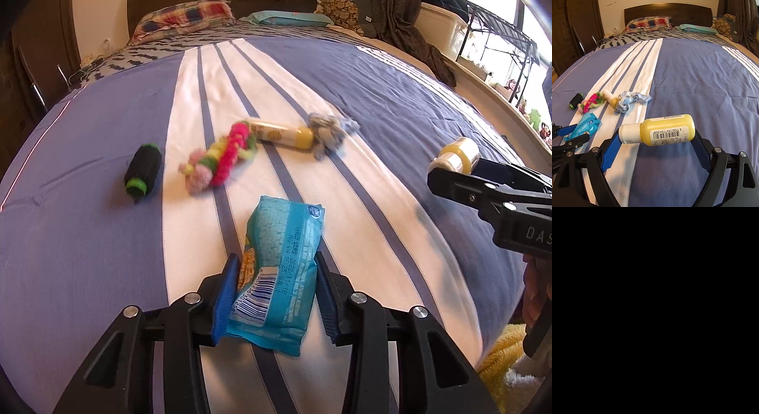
From the camera, how far is the yellow bottle located at 665,129? Say it as you would aloud.
Nine centimetres.
depth check: the spot at 632,68 vs the spot at 694,92, which is farther
The spot at 632,68.
Is the spot at 631,145 more in the foreground than the spot at 635,183? Yes or no?
No.
Less than 20 centimetres from the camera: is that where the spot at 621,140 is? Yes or no?
Yes.
Is the spot at 682,84 less than 40 centimetres out from the lens? Yes or no?
Yes.
The spot at 631,145 to the spot at 621,140, how far? Say it as you would aloud.
Five centimetres.
How far into the scene is the spot at 604,138, counting from the camera? Say it as you would aloud.
Fifteen centimetres.
How distant is the yellow bottle located at 665,129 from the spot at 682,84? Say it as you would aloud.
Sixteen centimetres.
